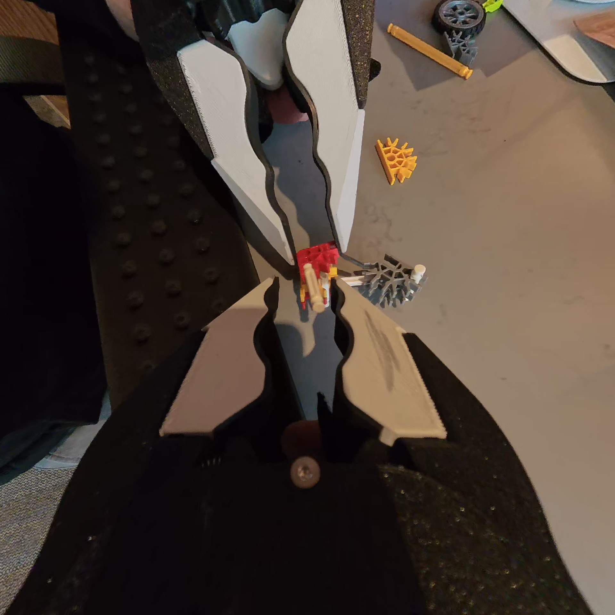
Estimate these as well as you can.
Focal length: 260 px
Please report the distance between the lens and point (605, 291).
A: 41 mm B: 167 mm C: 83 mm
B

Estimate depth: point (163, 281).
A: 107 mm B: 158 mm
B

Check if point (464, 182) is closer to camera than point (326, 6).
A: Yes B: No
B

